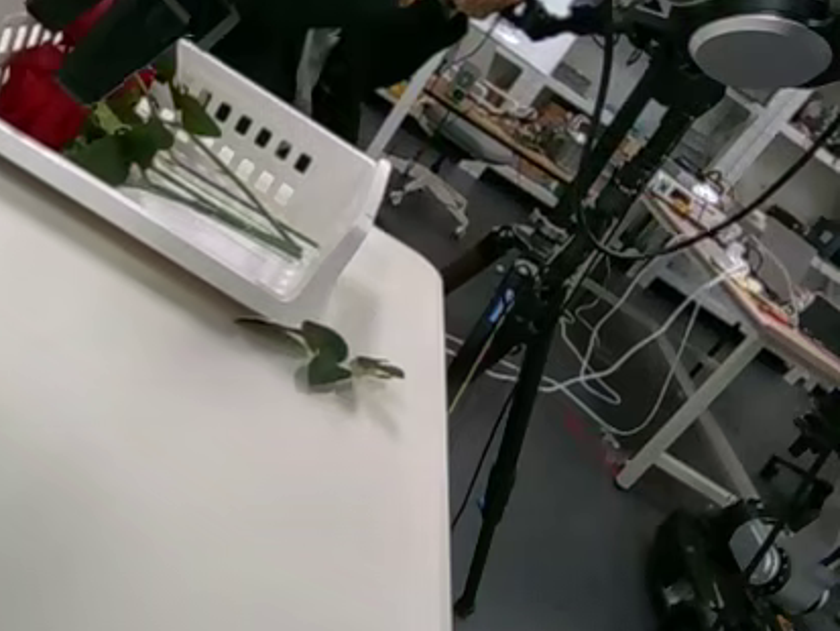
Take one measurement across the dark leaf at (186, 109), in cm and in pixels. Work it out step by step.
Actual size: about 6.3 cm
Endpoints: (171, 91), (210, 138)
Apparent size = sqrt((210 - 171)^2 + (138 - 91)^2) = 61 px
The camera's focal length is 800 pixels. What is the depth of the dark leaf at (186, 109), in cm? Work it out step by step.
Distance = focal length * actual size / apparent size = 800 * 6.3 / 61 = 82.6 cm
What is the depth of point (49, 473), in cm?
42.0
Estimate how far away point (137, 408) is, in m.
0.501
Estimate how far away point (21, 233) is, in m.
0.589
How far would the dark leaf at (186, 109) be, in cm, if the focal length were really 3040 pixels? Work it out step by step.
Distance = focal length * actual size / apparent size = 3040 * 6.3 / 61 = 314.0 cm
